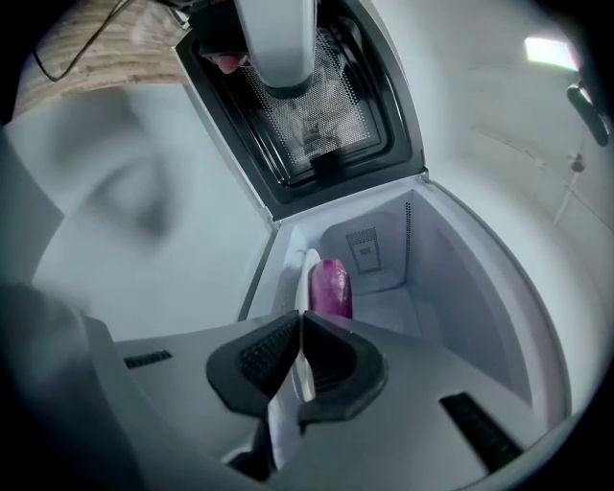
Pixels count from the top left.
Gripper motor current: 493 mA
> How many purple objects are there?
Just one
> Which one is more in the foreground, pixel (380, 156) or pixel (262, 230)? Tell me briefly.
Pixel (380, 156) is in front.
> Next: depth of pixel (264, 213) minus depth of the eggplant at (330, 285). Tell me briefly.
About 8.5 centimetres.
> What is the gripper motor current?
The gripper motor current is 493 mA.
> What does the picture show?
A gripper with dark fingertips holds a white dish in front of an open microwave, with a shiny purple object beside the dish.
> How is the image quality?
Soft, with fisheye distortion and dark corners
> Find the real distance, not the image one, between the eggplant at (330, 285) and pixel (262, 230). Tell me briefly.
Close to 14.0 centimetres.
